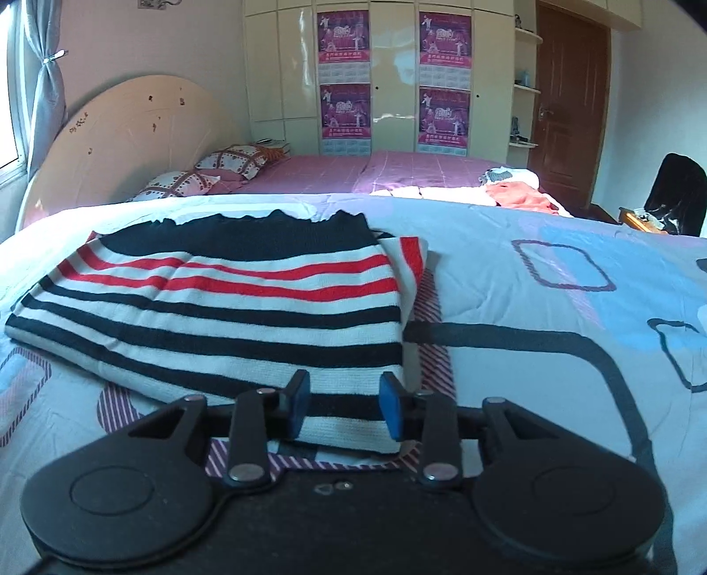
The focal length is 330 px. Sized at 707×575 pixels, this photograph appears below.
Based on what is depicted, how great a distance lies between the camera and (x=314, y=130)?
2.33 meters

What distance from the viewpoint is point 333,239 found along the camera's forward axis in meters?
0.34

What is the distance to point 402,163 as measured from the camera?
64.09 inches

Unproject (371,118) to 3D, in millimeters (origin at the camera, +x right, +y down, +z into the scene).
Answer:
(195, -1406, 2234)

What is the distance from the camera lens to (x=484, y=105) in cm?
202.4

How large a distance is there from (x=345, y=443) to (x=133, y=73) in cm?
183.7

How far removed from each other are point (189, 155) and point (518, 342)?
194.9 cm

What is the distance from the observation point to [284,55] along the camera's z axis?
76.92 inches

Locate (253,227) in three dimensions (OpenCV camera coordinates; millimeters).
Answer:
(-112, -91, 381)

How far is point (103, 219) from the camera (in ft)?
1.67

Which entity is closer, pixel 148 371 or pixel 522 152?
pixel 148 371

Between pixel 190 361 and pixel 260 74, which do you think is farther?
pixel 260 74

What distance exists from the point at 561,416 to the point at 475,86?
259.0 cm

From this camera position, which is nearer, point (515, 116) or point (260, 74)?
point (260, 74)

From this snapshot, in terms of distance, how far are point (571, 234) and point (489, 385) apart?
1.080 feet

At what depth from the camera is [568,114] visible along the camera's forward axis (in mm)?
2205

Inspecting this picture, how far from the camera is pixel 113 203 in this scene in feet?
3.75
